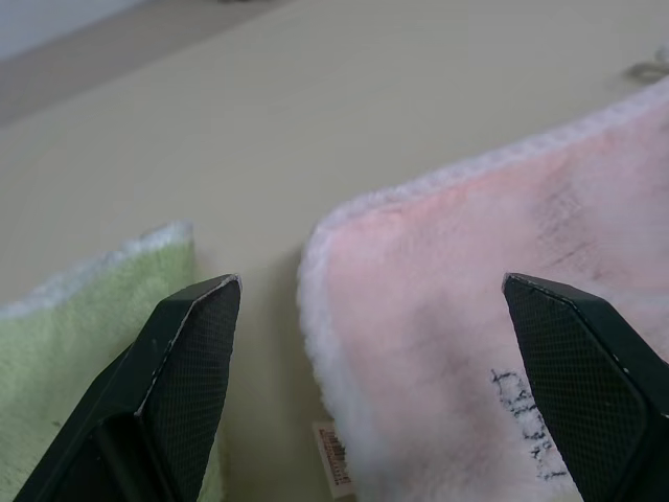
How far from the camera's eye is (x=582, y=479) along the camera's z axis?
0.072 meters

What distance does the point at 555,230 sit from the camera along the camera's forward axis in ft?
0.527

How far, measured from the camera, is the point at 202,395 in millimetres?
75

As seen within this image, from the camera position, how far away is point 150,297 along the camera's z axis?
0.139 meters

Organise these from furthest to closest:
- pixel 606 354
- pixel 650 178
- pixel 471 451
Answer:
1. pixel 650 178
2. pixel 471 451
3. pixel 606 354

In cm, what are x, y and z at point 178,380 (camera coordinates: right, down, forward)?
(-2.5, 2.1, 6.6)

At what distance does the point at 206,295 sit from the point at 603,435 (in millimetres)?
74

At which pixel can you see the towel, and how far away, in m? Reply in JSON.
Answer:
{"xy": [501, 241], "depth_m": 0.162}

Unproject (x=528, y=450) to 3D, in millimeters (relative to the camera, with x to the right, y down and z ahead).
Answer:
(54, 56, 115)

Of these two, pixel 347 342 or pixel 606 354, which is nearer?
pixel 606 354

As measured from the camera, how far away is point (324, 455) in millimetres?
128

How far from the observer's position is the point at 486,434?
0.392 feet

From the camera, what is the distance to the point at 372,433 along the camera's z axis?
0.127 metres

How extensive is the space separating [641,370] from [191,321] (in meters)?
0.073

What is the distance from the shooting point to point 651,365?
0.204 ft

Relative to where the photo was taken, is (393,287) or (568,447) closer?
(568,447)

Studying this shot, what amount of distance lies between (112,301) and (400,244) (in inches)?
4.34

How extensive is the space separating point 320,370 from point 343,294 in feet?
0.103
